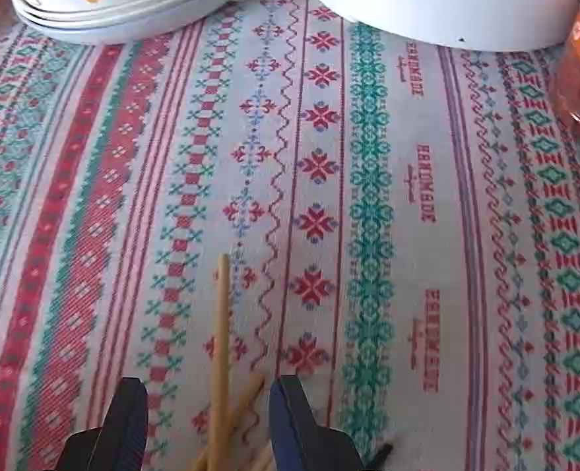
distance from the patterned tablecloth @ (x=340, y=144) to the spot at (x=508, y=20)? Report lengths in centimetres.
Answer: about 11.6 cm
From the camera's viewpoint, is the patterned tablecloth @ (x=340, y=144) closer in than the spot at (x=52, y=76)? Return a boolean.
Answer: true
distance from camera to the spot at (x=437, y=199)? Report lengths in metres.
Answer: about 0.210 m
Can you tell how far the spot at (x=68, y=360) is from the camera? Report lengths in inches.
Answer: about 7.0 in
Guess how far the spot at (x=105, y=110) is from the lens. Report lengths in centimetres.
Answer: about 24.2 cm
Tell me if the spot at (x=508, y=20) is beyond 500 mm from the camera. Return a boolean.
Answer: false
